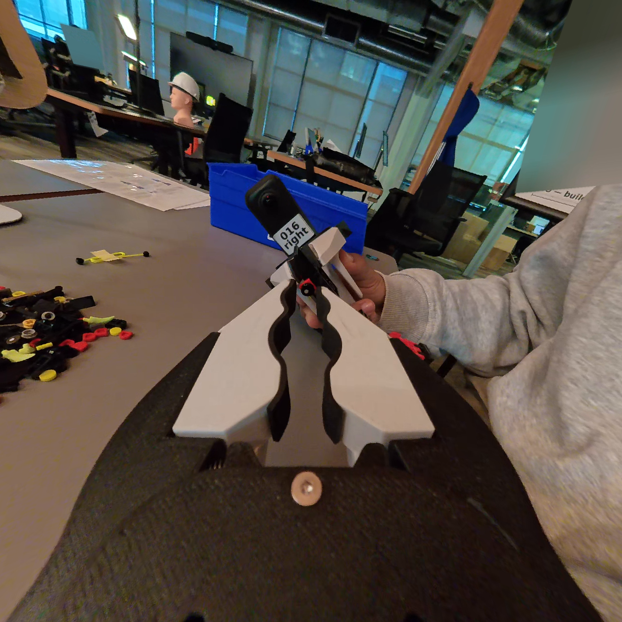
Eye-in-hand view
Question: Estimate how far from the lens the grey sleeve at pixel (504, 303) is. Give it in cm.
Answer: I'd say 33.6 centimetres.

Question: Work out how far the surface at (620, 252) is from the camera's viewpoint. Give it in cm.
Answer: Close to 22.5 centimetres.

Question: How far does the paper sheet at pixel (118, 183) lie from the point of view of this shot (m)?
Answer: I'd say 0.526 metres.

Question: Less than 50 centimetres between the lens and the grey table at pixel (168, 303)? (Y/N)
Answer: Y

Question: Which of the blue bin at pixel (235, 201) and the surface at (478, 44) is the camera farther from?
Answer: The surface at (478, 44) is further.

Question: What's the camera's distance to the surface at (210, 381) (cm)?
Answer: Somewhere near 7.7 centimetres.

